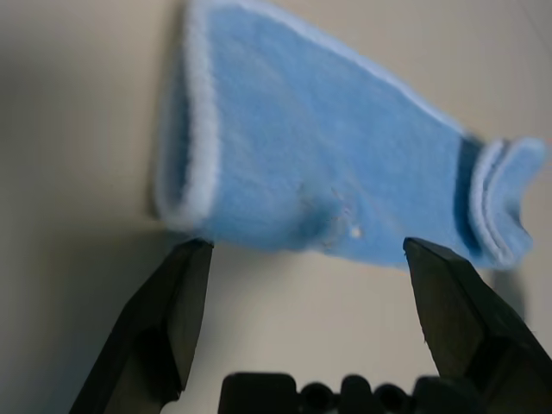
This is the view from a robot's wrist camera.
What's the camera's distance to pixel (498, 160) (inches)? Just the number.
10.0

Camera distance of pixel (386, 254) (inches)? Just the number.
7.7

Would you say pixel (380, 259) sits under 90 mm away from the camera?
Nope.

